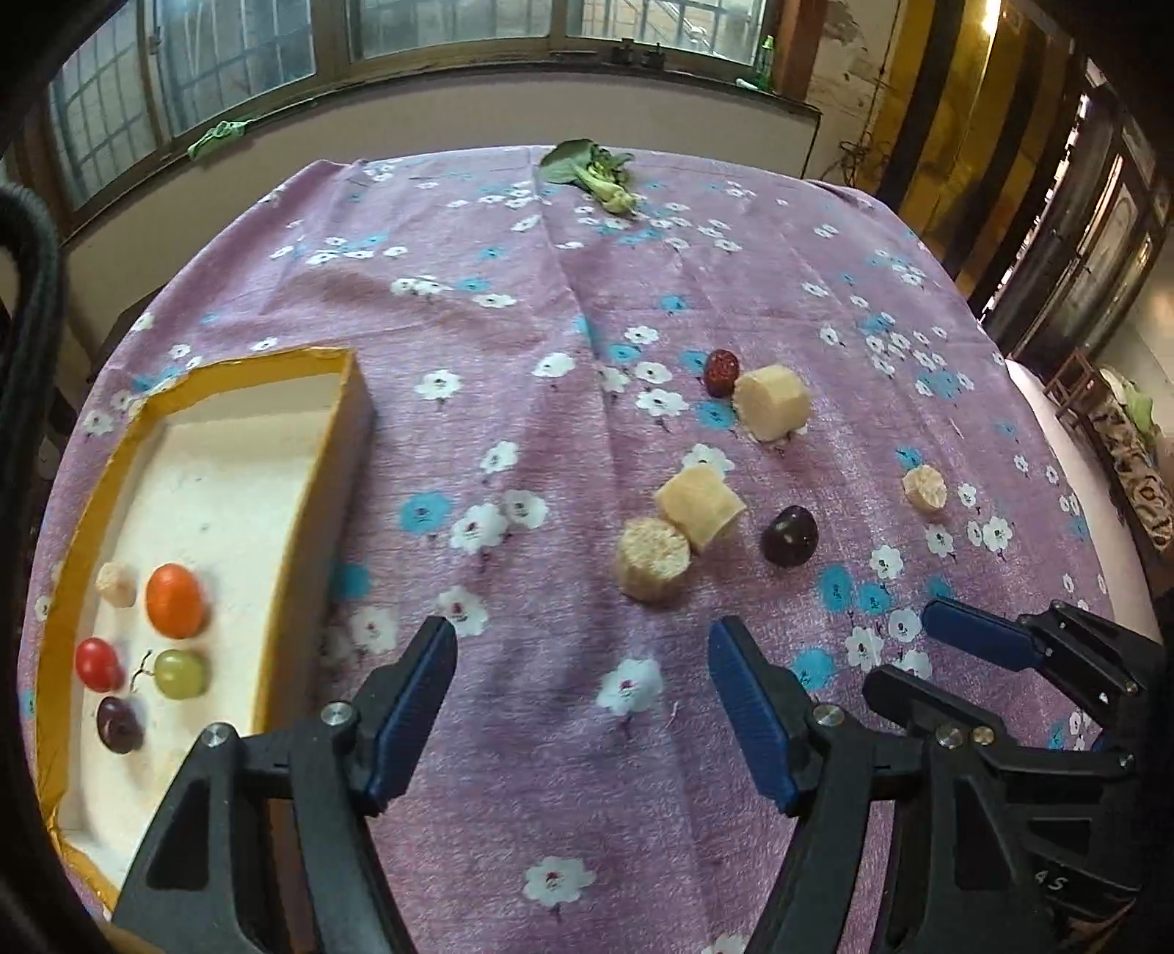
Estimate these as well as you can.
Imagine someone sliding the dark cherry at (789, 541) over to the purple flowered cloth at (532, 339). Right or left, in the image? Left
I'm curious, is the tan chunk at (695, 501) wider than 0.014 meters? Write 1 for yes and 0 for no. 1
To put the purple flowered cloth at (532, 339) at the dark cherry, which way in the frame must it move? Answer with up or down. Down
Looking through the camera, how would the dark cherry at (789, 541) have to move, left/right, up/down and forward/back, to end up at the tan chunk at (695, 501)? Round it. 0.04 meters to the left, then 0.02 meters up, then 0.00 meters back
